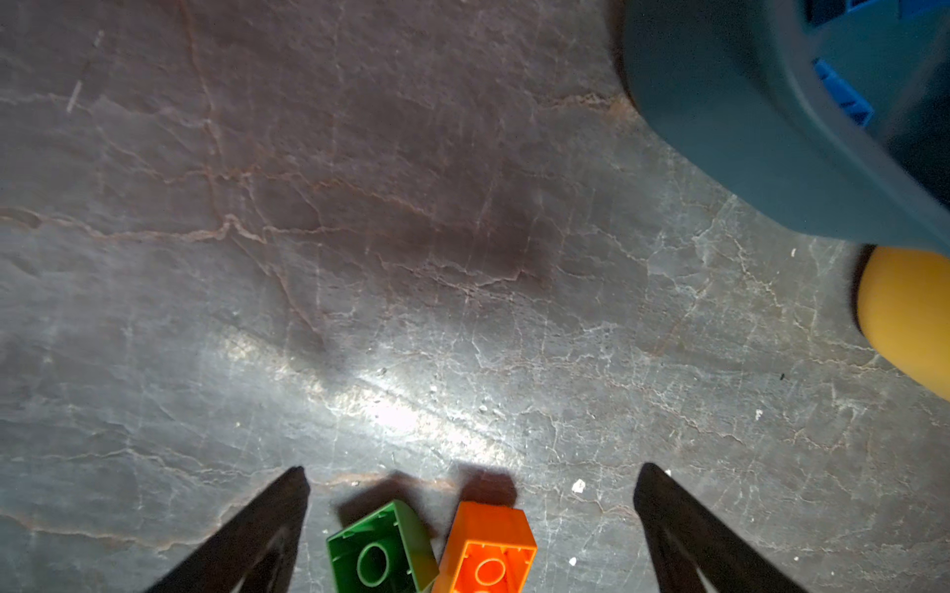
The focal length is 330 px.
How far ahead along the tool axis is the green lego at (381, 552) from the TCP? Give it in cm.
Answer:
1.9 centimetres
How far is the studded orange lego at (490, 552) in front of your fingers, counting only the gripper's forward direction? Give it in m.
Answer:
0.018 metres
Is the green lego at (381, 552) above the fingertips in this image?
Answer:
no
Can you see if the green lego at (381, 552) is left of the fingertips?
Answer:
yes
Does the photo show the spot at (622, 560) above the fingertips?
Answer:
no
